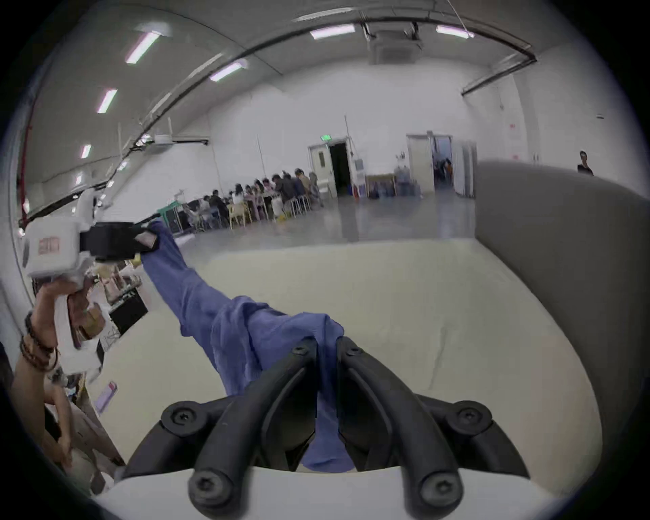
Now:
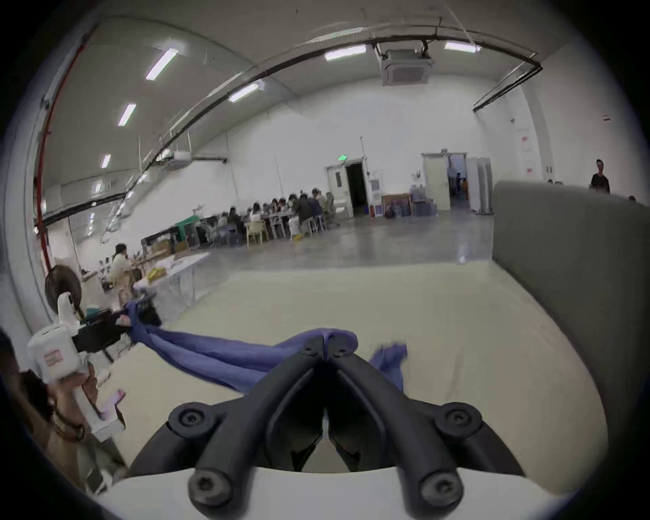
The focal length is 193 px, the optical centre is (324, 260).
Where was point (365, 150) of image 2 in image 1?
[349, 130]
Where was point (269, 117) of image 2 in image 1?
[252, 97]
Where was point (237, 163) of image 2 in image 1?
[219, 144]
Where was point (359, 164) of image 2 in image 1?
[342, 143]
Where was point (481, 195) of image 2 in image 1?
[466, 178]
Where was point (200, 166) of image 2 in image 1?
[181, 149]
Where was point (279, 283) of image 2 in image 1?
[264, 261]
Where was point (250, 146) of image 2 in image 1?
[231, 127]
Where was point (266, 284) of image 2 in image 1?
[251, 263]
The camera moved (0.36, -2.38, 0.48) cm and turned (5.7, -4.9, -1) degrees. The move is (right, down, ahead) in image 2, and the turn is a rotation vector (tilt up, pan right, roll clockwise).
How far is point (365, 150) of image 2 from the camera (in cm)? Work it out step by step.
Same point in image 1: (349, 130)
Lens distortion: too large to triangulate
Depth ~ 611.9 cm
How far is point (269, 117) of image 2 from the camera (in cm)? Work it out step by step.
Same point in image 1: (252, 97)
Lens distortion: too large to triangulate
Depth ~ 645.1 cm
